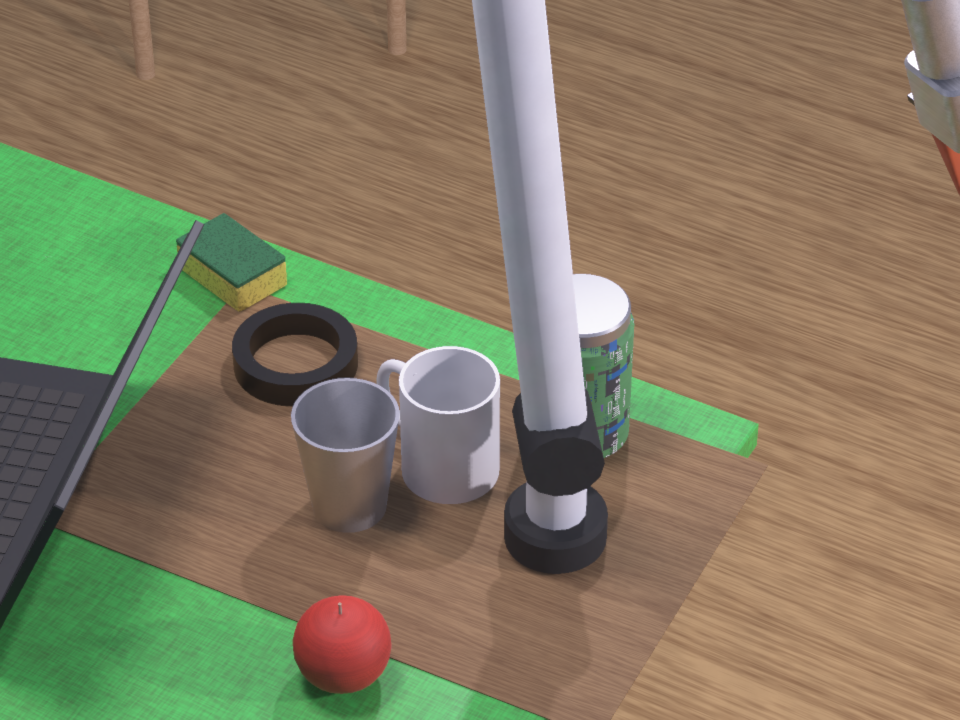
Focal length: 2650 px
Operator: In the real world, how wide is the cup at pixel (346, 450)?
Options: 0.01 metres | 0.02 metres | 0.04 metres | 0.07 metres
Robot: 0.07 metres
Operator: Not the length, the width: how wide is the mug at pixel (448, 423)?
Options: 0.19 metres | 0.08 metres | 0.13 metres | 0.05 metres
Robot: 0.08 metres
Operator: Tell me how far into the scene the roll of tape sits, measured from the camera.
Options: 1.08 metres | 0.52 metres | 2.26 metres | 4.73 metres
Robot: 2.26 metres
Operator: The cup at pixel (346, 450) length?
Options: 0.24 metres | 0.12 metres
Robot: 0.12 metres
